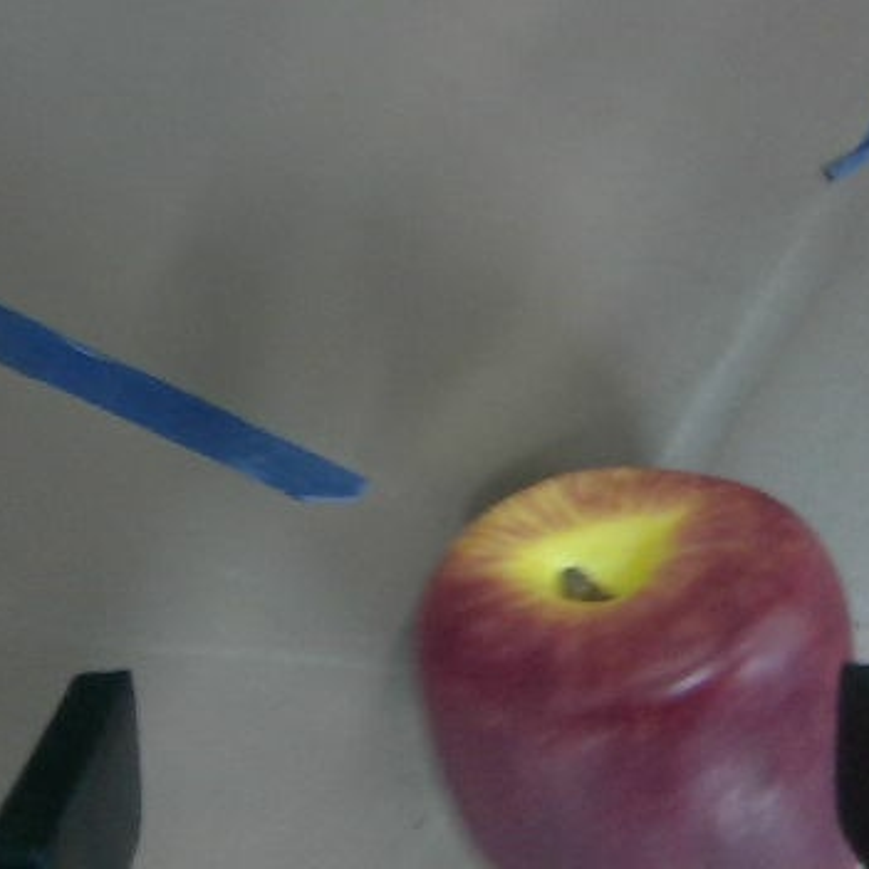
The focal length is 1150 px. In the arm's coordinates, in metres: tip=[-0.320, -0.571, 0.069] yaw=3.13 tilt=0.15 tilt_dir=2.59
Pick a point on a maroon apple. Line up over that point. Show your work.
Maroon apple: pixel (635, 632)
Going straight down, the gripper lands at: (410, 506)
Offset right in the image ~ 0.031 m
Offset up in the image ~ -0.007 m
Image right, in the arm's axes = (cos(yaw), sin(yaw)) = (cos(3.13), sin(3.13)) = (-1.000, 0.012)
Image up, in the arm's axes = (-sin(yaw), cos(yaw)) = (-0.012, -1.000)
Move = offset right * image right + offset up * image up = 0.031 * (-1.000, 0.012) + (-0.007) * (-0.012, -1.000) = (-0.031, 0.007) m
Target = tip + move = (-0.320, -0.571) + (-0.031, 0.007) = (-0.351, -0.564) m
Distance to move = sqrt((-0.031)**2 + 0.007**2) = 0.032 m
Lined up to begin with (within 0.02 m)? 0.032 >= 0.02, so no
